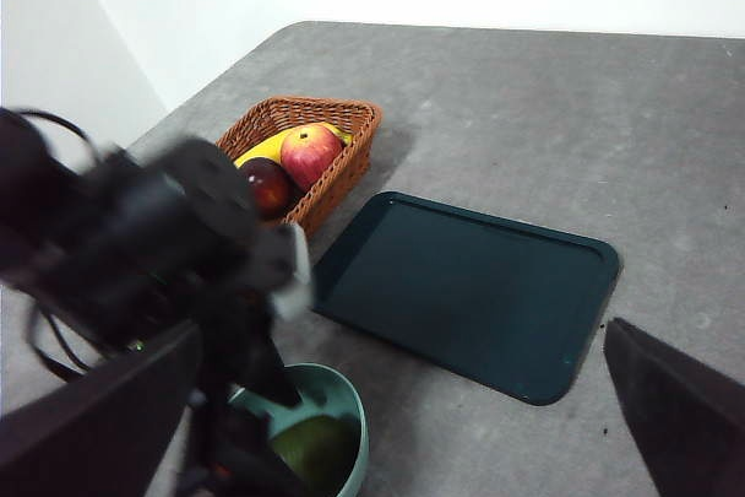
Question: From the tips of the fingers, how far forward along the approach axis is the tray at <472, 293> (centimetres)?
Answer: Close to 32.0 centimetres.

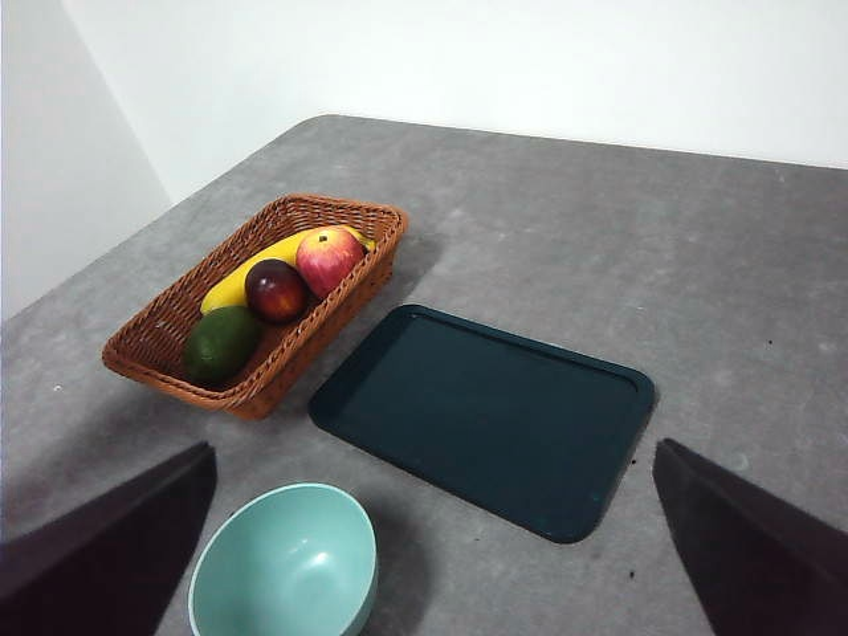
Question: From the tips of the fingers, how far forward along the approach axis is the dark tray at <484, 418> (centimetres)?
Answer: Close to 32.3 centimetres.

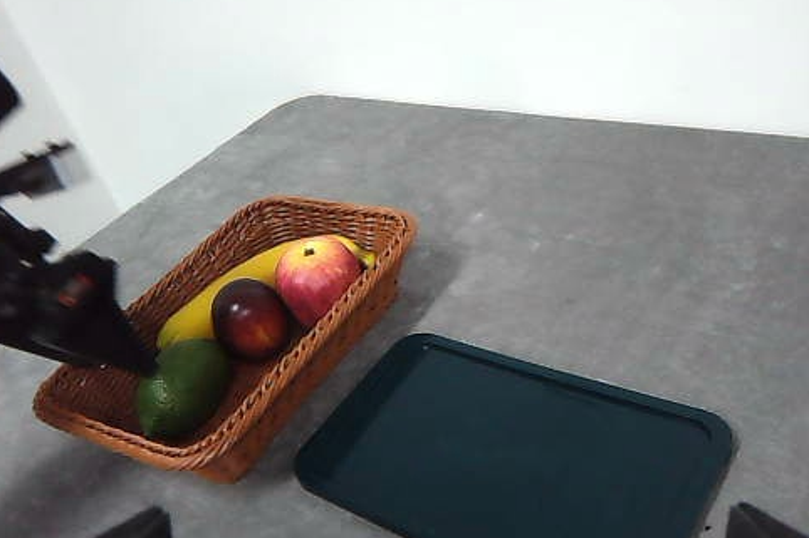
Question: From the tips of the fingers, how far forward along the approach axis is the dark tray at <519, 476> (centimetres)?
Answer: Close to 32.2 centimetres.

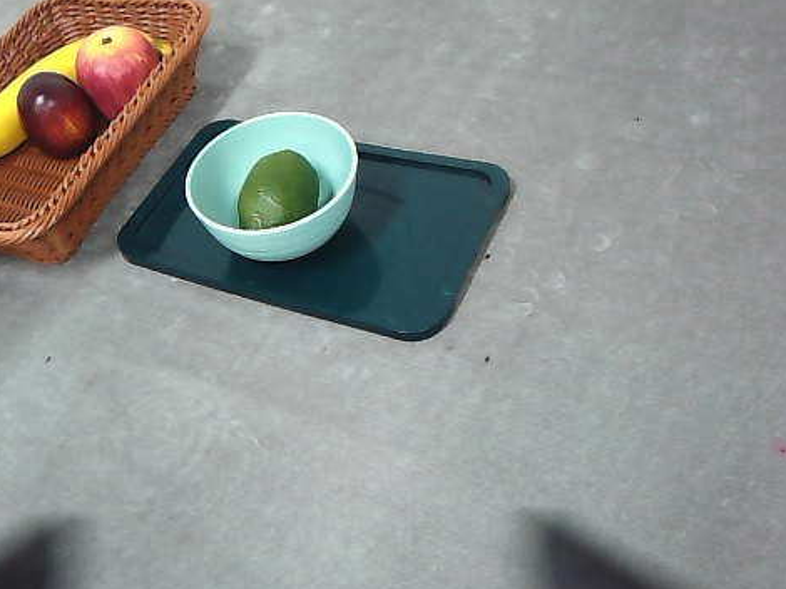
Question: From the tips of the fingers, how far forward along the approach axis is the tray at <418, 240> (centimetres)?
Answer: Close to 41.4 centimetres.

